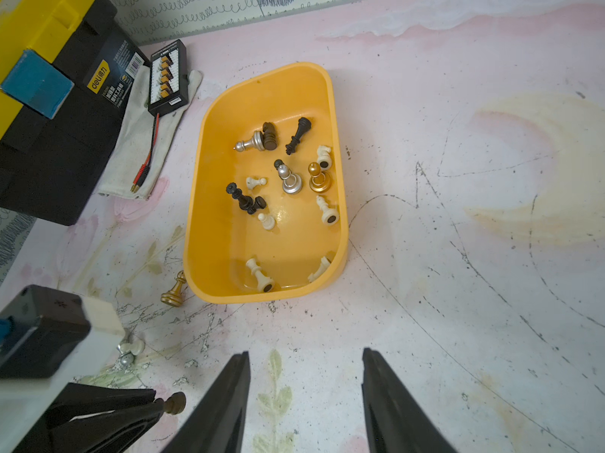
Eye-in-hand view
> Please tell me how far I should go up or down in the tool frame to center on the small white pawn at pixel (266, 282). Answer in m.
In the gripper frame, the vertical correction needed to align with the small white pawn at pixel (266, 282) is 0.083 metres down.
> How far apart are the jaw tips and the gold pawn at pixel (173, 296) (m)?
The gap is 0.252 metres.
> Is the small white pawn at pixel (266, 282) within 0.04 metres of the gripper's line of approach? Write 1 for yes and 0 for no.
0
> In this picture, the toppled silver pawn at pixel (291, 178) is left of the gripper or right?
left
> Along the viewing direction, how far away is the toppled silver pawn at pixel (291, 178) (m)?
The camera is 0.295 metres from the toppled silver pawn at pixel (291, 178).
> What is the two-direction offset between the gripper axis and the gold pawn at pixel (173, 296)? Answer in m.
In the gripper's frame, pointing the fingers straight at the gold pawn at pixel (173, 296) calls for a shift of 0.151 metres left and 0.118 metres down.
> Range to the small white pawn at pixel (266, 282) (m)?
About 0.265 metres.
